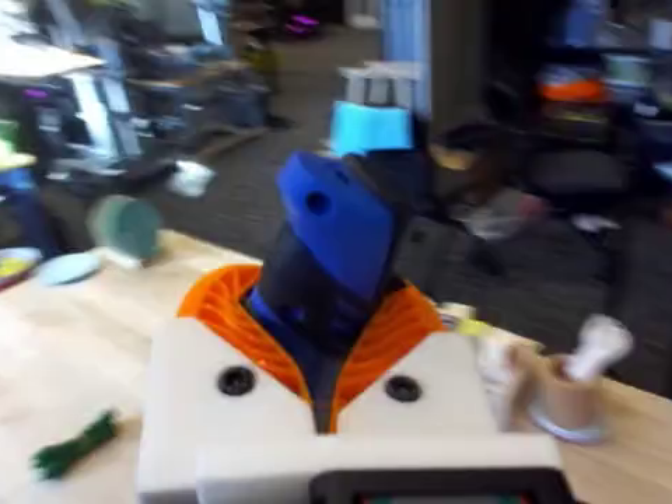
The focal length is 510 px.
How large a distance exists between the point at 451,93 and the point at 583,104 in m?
0.746

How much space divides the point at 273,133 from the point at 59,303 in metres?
4.167

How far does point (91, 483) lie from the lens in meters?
0.553

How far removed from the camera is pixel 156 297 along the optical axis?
88.1cm

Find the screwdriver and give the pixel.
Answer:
(329, 273)

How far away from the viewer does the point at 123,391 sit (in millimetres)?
679

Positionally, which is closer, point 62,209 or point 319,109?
point 62,209

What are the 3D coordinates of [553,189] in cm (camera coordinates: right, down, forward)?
(96.3, -27.7, 231.1)

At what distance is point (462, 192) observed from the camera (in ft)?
7.708

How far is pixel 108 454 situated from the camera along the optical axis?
58.7cm

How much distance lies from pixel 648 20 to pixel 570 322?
175.2 cm

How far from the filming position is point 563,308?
2240mm

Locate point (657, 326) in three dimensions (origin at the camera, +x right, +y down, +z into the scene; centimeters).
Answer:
(128.1, 29.9, 210.4)

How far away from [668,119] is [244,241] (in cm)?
237.1

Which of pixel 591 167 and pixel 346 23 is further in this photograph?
pixel 346 23

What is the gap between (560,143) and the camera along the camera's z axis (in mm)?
2772

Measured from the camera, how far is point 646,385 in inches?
71.66

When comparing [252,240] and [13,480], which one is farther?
[252,240]
